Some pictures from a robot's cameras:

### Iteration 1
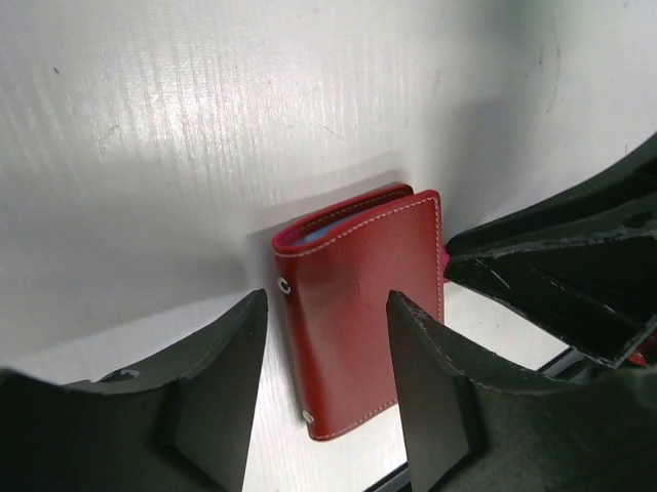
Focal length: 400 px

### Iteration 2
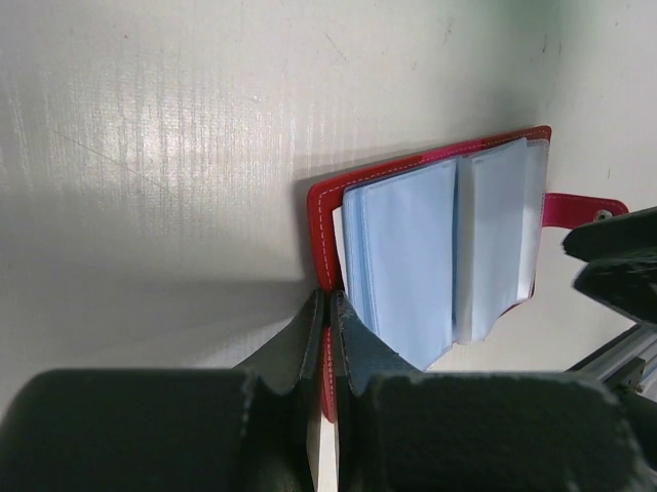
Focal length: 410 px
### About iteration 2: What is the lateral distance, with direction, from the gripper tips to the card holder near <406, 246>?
2.9 cm right

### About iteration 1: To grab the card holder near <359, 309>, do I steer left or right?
right

